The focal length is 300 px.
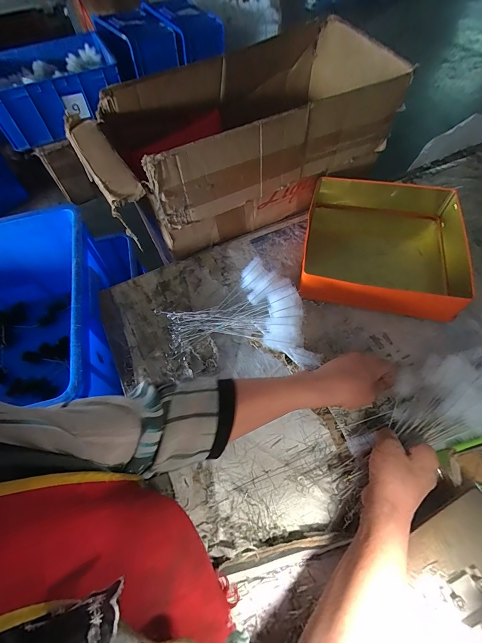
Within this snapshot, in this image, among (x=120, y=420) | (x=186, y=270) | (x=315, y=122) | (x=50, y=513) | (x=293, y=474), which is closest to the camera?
(x=50, y=513)

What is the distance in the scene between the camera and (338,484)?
15.14 inches

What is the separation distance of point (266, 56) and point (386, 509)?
0.774 metres

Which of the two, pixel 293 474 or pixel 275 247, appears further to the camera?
pixel 275 247

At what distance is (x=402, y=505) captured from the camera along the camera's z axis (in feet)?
0.923

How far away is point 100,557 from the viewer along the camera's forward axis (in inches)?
7.63

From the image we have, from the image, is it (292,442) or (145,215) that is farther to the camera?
(145,215)

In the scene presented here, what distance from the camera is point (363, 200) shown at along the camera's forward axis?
60.1 cm

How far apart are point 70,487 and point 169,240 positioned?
0.437 meters

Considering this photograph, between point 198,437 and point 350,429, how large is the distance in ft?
0.709

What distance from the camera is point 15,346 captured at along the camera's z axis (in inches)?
26.75

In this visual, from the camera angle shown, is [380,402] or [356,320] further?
[356,320]

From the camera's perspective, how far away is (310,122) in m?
0.468

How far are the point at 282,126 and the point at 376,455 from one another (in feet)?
1.509

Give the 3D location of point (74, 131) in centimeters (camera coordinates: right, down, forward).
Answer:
(-29.8, -34.1, 54.0)

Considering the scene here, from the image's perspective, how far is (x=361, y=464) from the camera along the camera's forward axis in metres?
0.366

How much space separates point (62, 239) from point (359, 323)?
0.629 meters

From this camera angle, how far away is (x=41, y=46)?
1.487m

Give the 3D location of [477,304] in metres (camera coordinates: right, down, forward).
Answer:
(0.394, -0.029, 0.502)

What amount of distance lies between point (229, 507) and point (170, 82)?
0.686 metres

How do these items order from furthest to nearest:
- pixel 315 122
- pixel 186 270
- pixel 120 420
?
1. pixel 186 270
2. pixel 315 122
3. pixel 120 420

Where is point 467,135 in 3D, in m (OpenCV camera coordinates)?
(0.619, -0.507, 0.823)

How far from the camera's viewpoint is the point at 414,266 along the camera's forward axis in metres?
0.555
